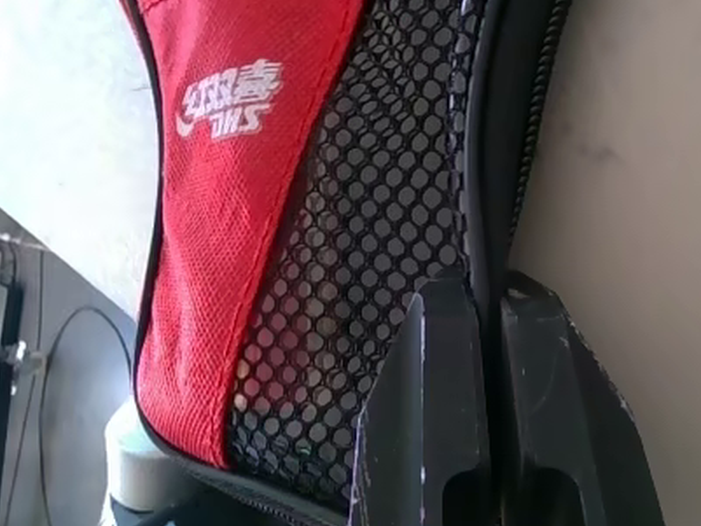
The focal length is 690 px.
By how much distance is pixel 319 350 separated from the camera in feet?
0.427

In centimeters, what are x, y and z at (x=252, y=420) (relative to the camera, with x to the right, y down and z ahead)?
(-1.9, 3.0, 13.6)

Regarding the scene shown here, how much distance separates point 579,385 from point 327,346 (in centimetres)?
5.5

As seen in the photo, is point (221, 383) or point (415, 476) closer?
point (415, 476)

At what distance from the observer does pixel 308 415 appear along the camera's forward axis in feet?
0.425

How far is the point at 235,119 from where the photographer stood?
14.6cm

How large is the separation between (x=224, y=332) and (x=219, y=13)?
0.070 m

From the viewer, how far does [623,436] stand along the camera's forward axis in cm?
7.9

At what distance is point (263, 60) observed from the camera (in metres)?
0.144

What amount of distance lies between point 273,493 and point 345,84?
8.0 centimetres

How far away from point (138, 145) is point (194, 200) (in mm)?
104

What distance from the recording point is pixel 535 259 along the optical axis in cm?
12.3

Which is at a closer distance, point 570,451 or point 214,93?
point 570,451

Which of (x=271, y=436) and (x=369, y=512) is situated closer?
(x=369, y=512)

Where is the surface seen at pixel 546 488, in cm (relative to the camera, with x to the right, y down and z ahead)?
(2.2, 2.6, 7.7)

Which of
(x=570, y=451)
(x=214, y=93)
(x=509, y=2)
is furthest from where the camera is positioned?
(x=214, y=93)

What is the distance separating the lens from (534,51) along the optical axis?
0.356 ft

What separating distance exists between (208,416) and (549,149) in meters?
0.084

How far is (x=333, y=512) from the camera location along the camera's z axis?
127mm

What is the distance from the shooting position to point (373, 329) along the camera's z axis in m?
0.127

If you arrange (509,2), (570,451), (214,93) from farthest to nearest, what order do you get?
(214,93) > (509,2) > (570,451)

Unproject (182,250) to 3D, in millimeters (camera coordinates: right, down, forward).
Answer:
(-36, -3, 155)

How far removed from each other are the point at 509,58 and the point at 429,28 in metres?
0.023
